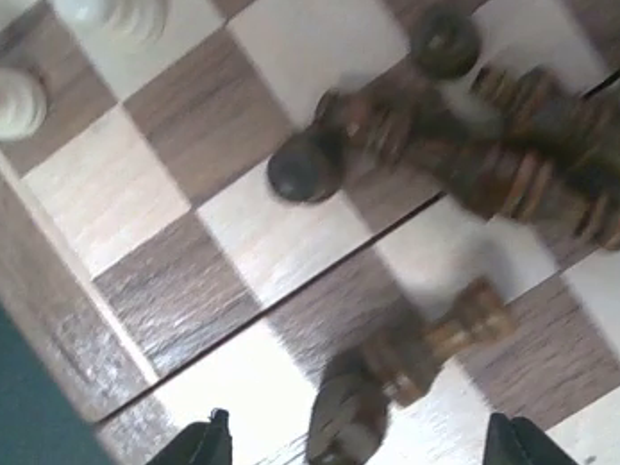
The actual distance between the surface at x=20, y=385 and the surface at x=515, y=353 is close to 13.8 centimeters.
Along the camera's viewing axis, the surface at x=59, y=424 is 20.3 centimeters out.
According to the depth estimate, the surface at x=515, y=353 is 15.7 centimeters from the camera.
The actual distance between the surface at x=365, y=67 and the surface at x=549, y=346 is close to 7.5 centimeters.
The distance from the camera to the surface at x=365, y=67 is 15.2 centimeters.
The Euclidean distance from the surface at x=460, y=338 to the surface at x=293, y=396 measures 4.4 centimeters.
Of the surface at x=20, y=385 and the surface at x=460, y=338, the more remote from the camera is the surface at x=20, y=385.
